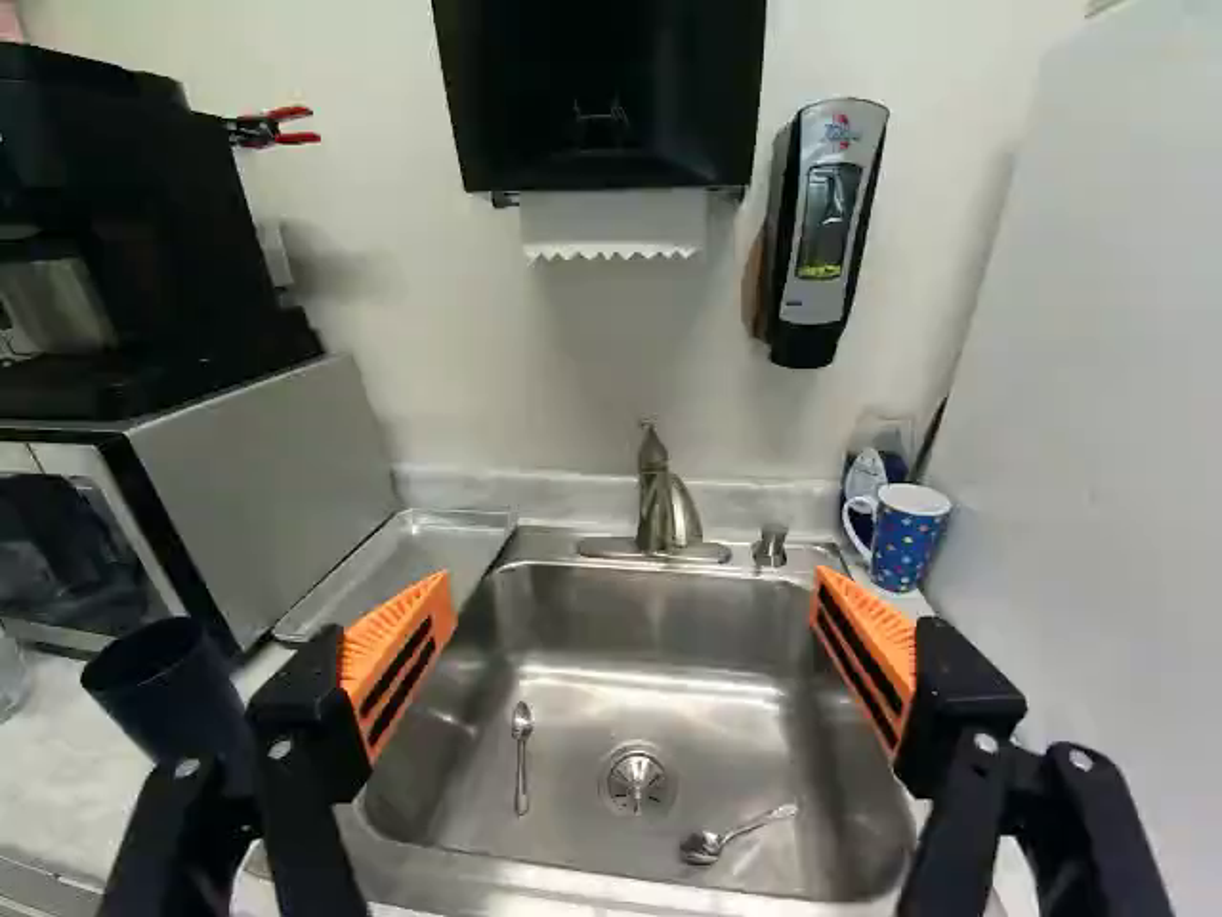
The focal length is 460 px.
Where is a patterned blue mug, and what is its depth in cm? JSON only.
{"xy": [909, 514], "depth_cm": 60.8}
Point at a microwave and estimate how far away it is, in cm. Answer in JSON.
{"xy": [210, 511], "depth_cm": 50.5}
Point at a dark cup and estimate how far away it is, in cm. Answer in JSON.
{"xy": [159, 679], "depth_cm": 36.1}
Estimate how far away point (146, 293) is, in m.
0.46
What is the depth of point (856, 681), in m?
0.15
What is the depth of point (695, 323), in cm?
70.4
